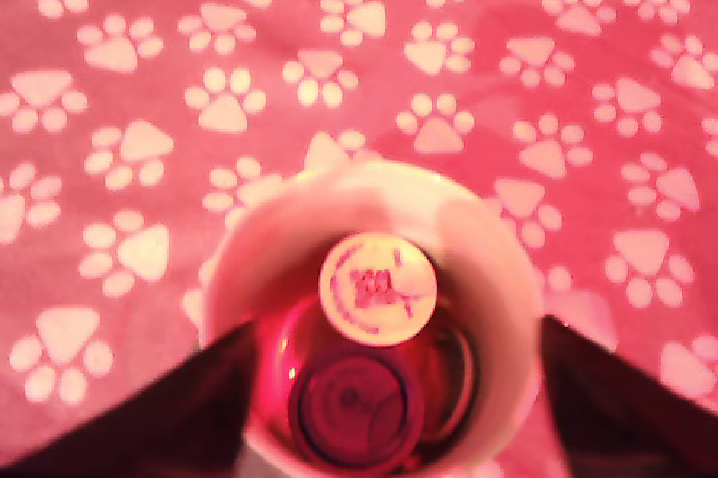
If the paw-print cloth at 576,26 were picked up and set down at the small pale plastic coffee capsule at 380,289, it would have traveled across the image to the left.
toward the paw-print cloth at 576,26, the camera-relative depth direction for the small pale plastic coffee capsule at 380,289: farther
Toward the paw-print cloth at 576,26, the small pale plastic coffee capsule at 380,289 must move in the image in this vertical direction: up.
